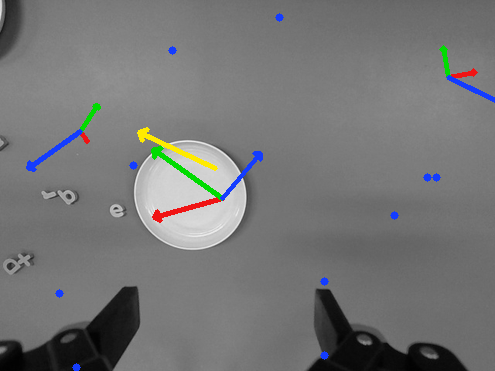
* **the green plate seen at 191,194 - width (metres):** 0.199
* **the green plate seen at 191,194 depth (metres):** 0.544
